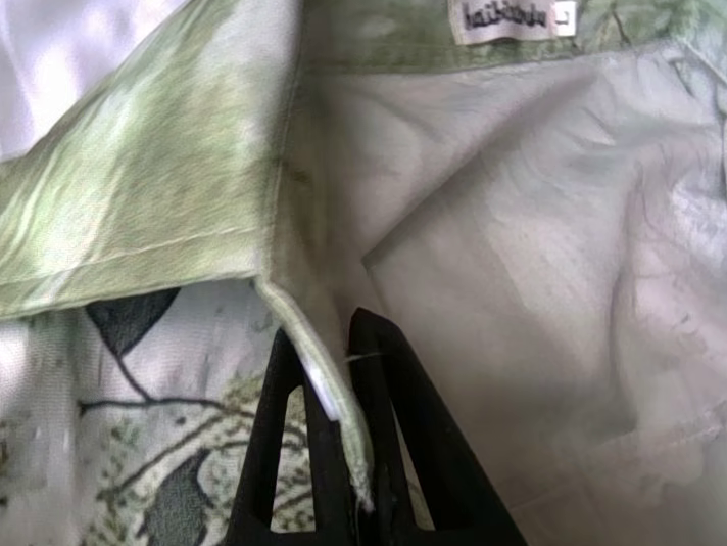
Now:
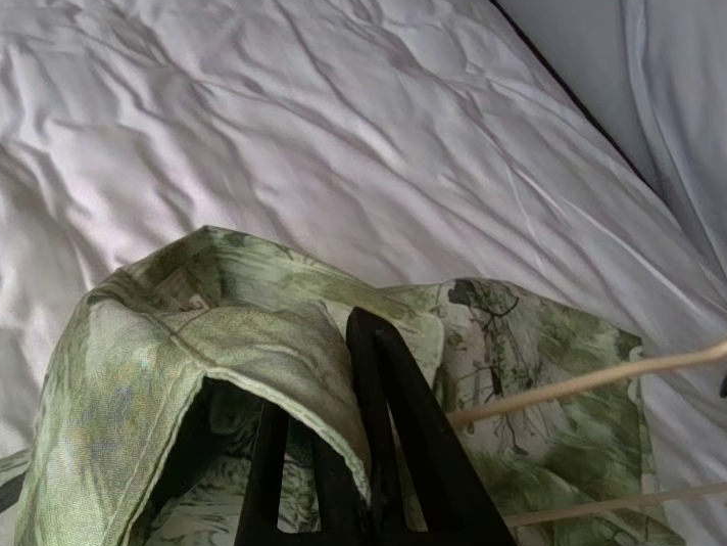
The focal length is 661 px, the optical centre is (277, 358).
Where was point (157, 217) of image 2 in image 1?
out of view
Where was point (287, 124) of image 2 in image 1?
out of view
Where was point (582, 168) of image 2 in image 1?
out of view
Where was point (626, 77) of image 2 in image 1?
out of view
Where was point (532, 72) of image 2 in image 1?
out of view
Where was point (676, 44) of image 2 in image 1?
out of view
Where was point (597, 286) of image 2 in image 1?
out of view
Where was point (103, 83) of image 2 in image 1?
out of view
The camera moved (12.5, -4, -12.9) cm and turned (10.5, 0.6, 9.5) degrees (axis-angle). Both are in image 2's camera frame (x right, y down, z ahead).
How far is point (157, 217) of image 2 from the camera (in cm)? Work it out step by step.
Same point in image 1: out of view, so can't triangulate
Estimated depth ~ 40.4 cm
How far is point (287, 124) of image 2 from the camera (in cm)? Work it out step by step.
Same point in image 1: out of view, so can't triangulate
Estimated depth ~ 48.2 cm
